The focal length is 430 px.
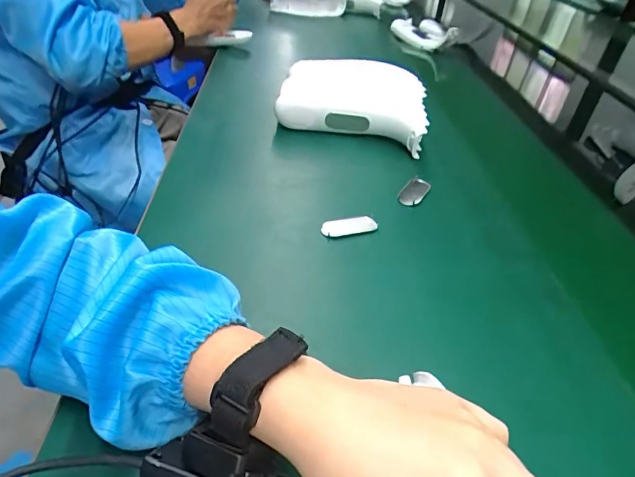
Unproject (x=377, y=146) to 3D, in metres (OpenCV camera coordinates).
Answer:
(0.081, -0.125, 0.589)

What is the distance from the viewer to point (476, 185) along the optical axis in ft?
1.70

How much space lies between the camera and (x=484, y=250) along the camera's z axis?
1.442 feet

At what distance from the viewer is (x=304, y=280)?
428 millimetres

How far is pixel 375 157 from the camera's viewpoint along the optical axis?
56.5cm

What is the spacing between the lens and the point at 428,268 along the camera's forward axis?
436 millimetres

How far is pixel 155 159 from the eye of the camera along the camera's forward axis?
0.88 meters

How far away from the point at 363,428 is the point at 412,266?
0.26 meters

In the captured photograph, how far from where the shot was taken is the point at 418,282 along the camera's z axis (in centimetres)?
43.1

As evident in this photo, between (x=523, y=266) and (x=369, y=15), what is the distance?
36.49 inches

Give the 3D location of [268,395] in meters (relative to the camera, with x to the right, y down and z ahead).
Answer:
(-0.023, 0.074, 0.206)

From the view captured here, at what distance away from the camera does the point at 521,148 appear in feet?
1.80

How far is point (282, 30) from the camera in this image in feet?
3.38

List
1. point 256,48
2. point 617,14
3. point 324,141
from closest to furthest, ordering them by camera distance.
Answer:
point 324,141 < point 256,48 < point 617,14

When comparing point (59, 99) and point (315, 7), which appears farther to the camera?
point (315, 7)

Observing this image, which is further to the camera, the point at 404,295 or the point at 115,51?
the point at 115,51

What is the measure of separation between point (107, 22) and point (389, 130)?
0.47 m

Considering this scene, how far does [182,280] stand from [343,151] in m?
0.36

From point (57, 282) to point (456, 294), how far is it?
1.113 feet

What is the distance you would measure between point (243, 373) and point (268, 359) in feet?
0.04

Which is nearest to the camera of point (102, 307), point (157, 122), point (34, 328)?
point (102, 307)

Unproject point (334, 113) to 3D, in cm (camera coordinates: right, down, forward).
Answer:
(2.2, -16.7, 57.6)

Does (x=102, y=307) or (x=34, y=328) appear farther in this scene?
(x=34, y=328)
